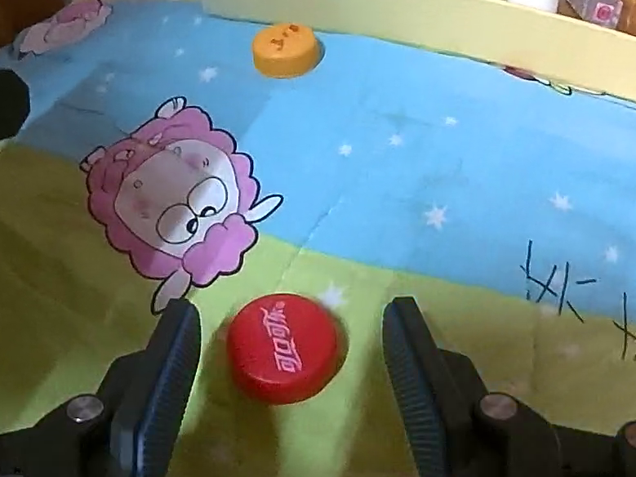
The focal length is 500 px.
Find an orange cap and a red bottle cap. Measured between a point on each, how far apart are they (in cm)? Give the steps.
Orange cap: pixel (287, 48), depth ≈ 21.3 cm
Red bottle cap: pixel (287, 358), depth ≈ 12.2 cm
Difference in the image plane ≈ 10.3 cm
Depth difference = 21.3 - 12.2 = 9.1 cm
Straight-line distance = sqrt(difference in the image plane^2 + depth difference^2) = sqrt(10.3^2 + 9.1^2) = 13.7 cm
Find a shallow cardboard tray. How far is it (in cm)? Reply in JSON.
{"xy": [464, 11], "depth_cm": 20.4}
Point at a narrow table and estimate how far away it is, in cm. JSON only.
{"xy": [586, 183], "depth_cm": 16.9}
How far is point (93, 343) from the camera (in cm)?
13.8
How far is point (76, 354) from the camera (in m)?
0.135
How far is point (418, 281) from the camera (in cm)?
14.8
